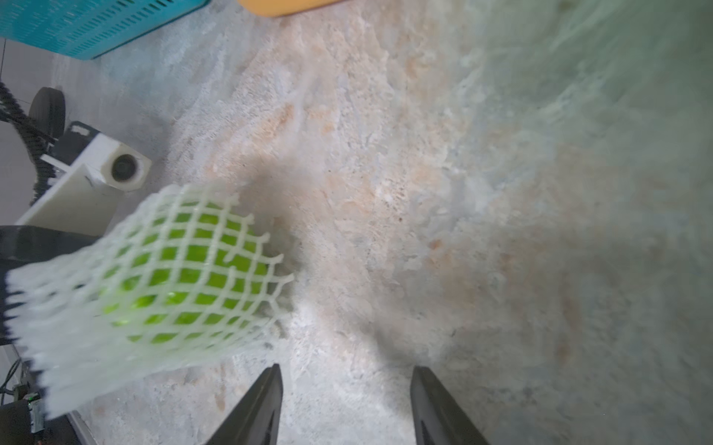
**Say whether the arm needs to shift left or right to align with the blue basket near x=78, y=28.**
left

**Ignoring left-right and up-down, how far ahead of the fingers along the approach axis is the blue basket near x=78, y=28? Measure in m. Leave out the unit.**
0.240

